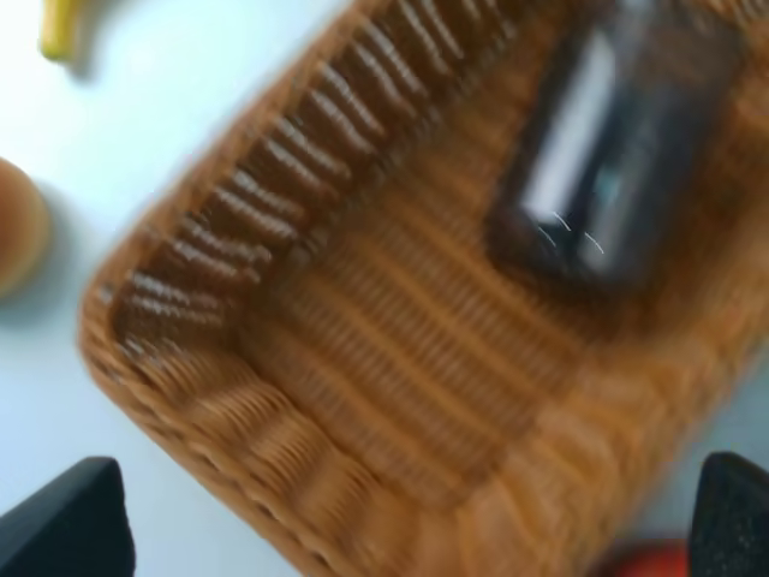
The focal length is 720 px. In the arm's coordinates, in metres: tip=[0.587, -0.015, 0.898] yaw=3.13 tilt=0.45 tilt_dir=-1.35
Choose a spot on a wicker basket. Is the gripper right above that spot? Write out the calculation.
Wicker basket: pixel (305, 325)
Going straight down, the gripper lands at: (439, 386)
Offset right in the image ≈ -0.056 m
Offset up in the image ≈ 0.025 m
Image right, in the arm's axes = (cos(yaw), sin(yaw)) = (cos(3.13), sin(3.13)) = (-1.000, 0.012)
Image up, in the arm's axes = (-sin(yaw), cos(yaw)) = (-0.012, -1.000)
Move = offset right × image right + offset up × image up = -0.056 × (-1.000, 0.012) + 0.025 × (-0.012, -1.000) = (0.056, -0.026) m
New position = tip + move = (0.587, -0.015) + (0.056, -0.026) = (0.643, -0.041) m
Length of the move = √(0.056² + (-0.026)²) = 0.062 m
Lined up (within 0.02 m)? 0.062 ≥ 0.02, so no
